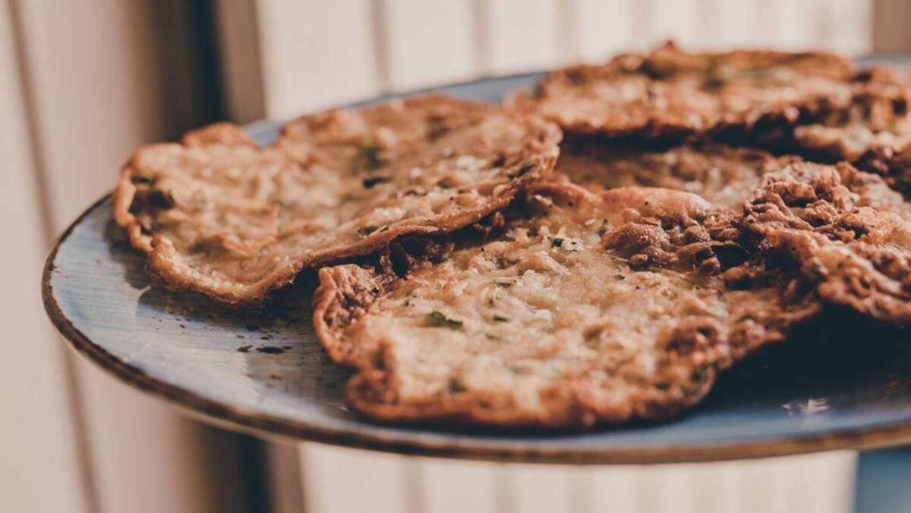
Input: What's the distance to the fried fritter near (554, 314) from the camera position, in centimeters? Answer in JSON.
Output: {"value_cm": 33.9}
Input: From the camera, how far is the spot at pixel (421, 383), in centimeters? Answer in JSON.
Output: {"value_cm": 31.8}
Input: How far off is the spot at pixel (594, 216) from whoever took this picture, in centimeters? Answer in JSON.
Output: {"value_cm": 37.3}
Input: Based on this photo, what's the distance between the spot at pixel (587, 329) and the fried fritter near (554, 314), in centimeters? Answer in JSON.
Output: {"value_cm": 1.0}
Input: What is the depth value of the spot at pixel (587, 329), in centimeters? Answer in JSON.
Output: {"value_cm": 33.1}
